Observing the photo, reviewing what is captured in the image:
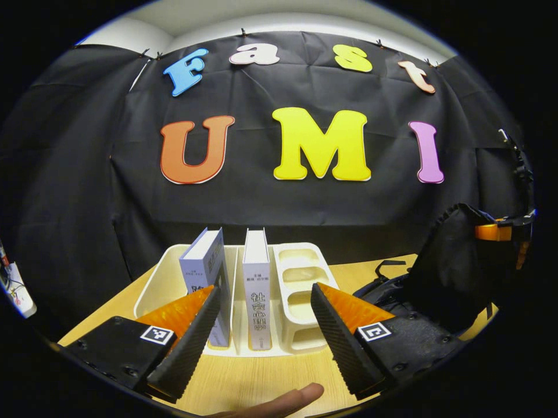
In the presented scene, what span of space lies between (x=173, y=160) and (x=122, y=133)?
1.089ft

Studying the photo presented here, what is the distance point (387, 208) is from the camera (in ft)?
1.97

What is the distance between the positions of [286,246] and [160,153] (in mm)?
605

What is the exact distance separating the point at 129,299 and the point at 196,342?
0.51m

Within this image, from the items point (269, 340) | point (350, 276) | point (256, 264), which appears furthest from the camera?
point (350, 276)

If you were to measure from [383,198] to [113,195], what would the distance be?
42.07 inches

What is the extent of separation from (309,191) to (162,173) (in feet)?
1.77

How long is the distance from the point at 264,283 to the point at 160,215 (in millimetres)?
580

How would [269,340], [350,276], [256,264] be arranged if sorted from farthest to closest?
[350,276] > [269,340] > [256,264]

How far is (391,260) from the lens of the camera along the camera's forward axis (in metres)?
0.61

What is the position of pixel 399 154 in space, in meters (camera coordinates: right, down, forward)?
(0.456, -0.234, 0.565)

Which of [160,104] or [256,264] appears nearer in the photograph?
[256,264]

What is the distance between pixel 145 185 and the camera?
57.6cm

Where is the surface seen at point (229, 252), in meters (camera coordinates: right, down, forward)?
(-0.106, 0.108, 0.385)

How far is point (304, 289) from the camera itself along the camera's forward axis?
287 millimetres

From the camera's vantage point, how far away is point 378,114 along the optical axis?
55.4cm

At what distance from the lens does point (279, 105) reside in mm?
569

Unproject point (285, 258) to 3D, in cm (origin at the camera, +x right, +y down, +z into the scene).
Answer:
(1.4, 11.9, 37.8)

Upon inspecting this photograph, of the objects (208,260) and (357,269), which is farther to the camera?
(357,269)

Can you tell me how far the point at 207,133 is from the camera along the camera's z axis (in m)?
0.58

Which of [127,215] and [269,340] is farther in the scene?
[127,215]

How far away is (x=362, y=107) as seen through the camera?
1.822ft

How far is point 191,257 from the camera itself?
0.673 feet
